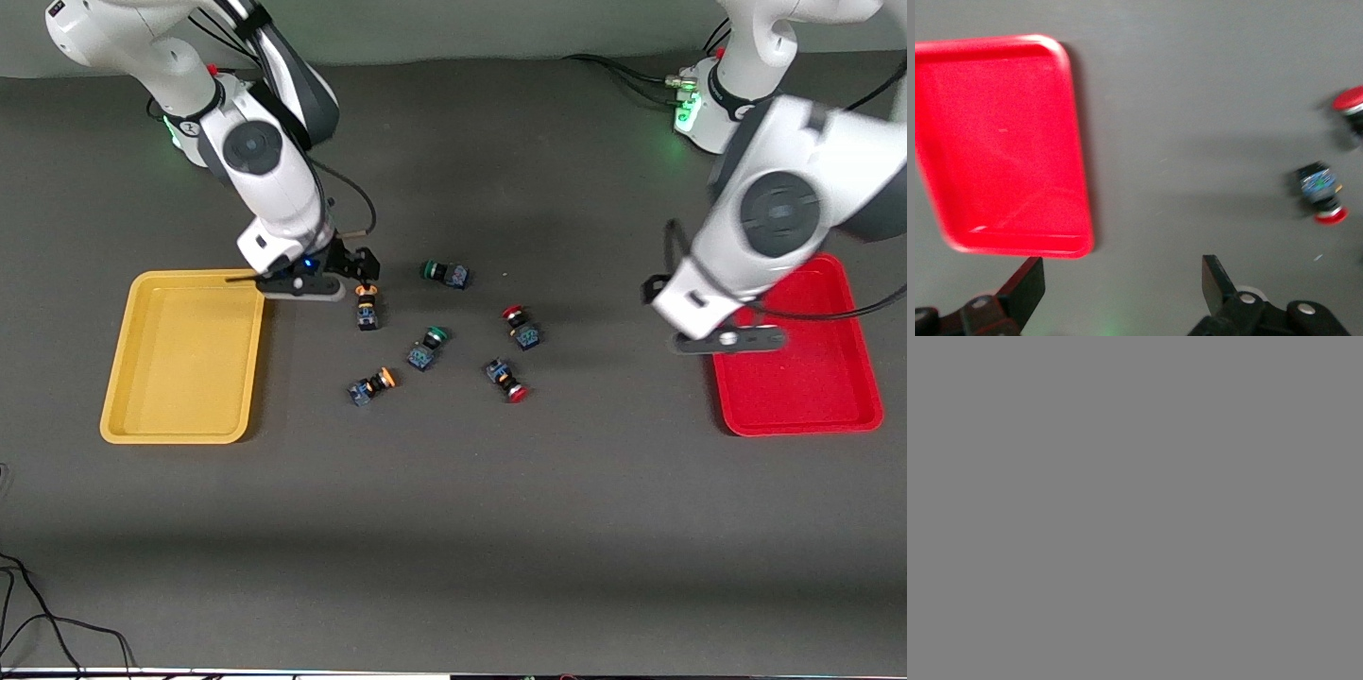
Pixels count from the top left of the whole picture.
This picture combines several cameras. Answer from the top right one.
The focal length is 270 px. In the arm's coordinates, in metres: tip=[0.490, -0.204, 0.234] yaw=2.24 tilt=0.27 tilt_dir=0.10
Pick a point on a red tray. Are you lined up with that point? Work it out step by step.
Red tray: at (999, 140)
Spot straight below the gripper: (1158, 162)
Error right in the image ≈ -0.243 m
Error up in the image ≈ 0.031 m
Image right, in the arm's axes = (cos(yaw), sin(yaw)) = (cos(2.24), sin(2.24)) = (-0.620, 0.784)
Image up, in the arm's axes = (-sin(yaw), cos(yaw)) = (-0.784, -0.620)
Move = error right × image right + error up × image up = -0.243 × (-0.620, 0.784) + 0.031 × (-0.784, -0.620) = (0.126, -0.210) m
Goal = tip + move = (0.490, -0.204) + (0.126, -0.210) = (0.616, -0.414) m
Length of the move = √(0.126² + (-0.210)²) = 0.245 m
Lined up (within 0.02 m)? 0.245 ≥ 0.02, so no
